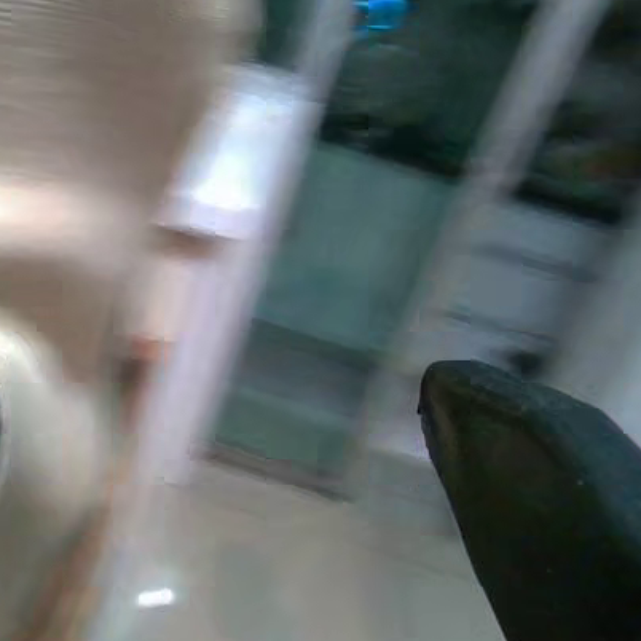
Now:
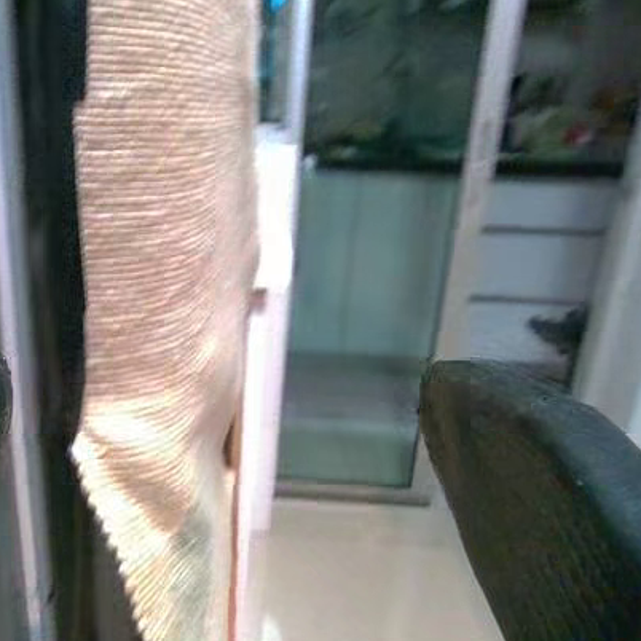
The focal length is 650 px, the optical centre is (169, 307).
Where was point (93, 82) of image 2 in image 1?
out of view
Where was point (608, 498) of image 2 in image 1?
on the gripper
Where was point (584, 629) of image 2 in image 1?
on the gripper
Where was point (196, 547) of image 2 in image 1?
out of view
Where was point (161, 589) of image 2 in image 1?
out of view
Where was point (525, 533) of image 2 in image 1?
on the gripper
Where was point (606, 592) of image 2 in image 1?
on the gripper
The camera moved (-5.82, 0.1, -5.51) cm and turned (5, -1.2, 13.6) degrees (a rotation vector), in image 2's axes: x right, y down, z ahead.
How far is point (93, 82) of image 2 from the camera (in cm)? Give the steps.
Match in image 1: out of view, so can't triangulate
Depth by eye ≈ 12.6 cm
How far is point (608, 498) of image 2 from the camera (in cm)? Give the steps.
Match in image 1: it moves with the camera, so can't triangulate
Depth by eye ≈ 6.2 cm
